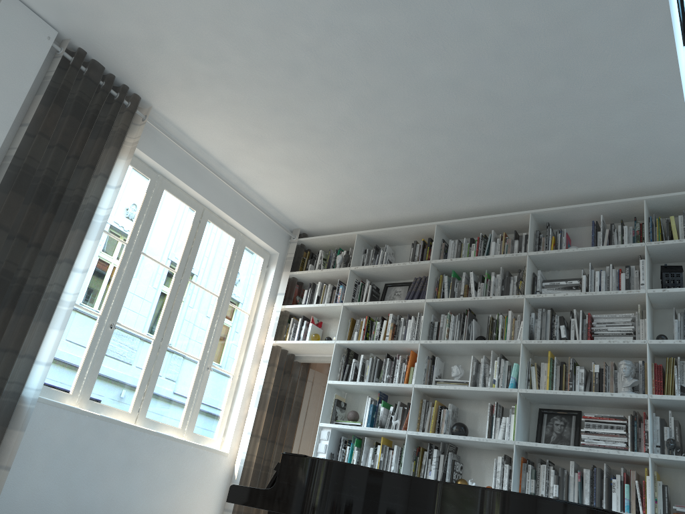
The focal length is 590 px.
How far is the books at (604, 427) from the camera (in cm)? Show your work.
Edge pixels: (582, 426), (626, 428)
True size ~ 30.4 cm
Size in the image = sqrt((626 - 582)**2 + (428 - 426)**2) = 44 px
Depth = focal length * true size / size in the image = 590 * 30.4 / 44 = 407.6 cm
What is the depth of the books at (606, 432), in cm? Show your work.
Edge pixels: (581, 432), (627, 432)
True size ~ 31.2 cm
Size in the image = 627 - 581 = 46 px
Depth = focal length * true size / size in the image = 590 * 31.2 / 46 = 400.2 cm
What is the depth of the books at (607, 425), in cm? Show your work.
Edge pixels: (582, 425), (627, 426)
True size ~ 30.6 cm
Size in the image = sqrt((627 - 582)**2 + (426 - 425)**2) = 45 px
Depth = focal length * true size / size in the image = 590 * 30.6 / 45 = 401.2 cm
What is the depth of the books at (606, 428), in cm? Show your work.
Edge pixels: (582, 426), (626, 430)
True size ~ 30.1 cm
Size in the image = sqrt((626 - 582)**2 + (430 - 426)**2) = 44 px
Depth = focal length * true size / size in the image = 590 * 30.1 / 44 = 403.6 cm
